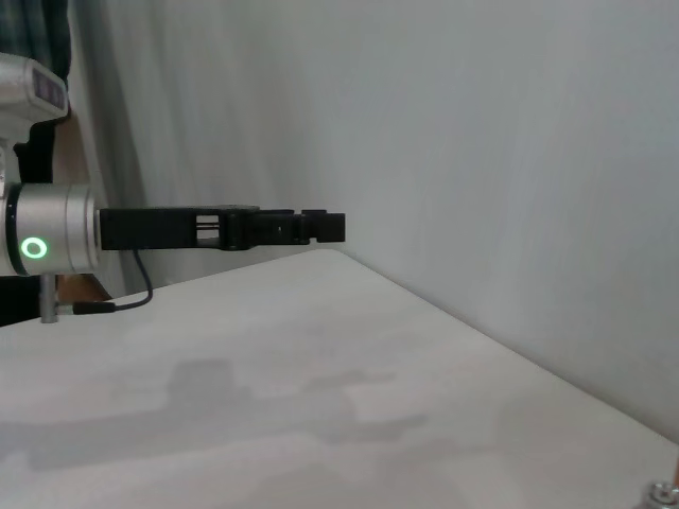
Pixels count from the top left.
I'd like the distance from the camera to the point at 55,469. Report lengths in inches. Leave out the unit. 19
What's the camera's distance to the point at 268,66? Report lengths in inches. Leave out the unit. 36
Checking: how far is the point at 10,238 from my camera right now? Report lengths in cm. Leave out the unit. 29
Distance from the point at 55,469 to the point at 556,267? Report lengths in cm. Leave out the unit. 43
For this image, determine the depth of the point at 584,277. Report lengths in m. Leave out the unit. 0.53
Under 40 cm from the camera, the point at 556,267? no
